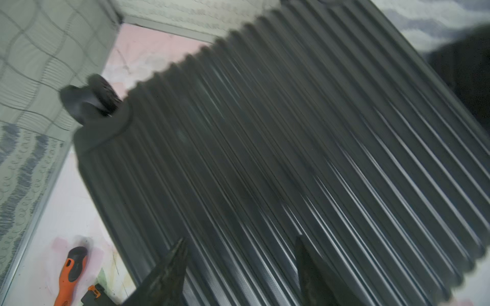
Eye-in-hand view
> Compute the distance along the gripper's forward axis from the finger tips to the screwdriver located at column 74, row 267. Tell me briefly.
Close to 11.8 cm.
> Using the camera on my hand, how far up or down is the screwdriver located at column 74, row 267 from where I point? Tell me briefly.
22.0 cm down.
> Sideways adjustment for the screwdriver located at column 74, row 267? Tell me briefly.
From here, 29.4 cm to the left.
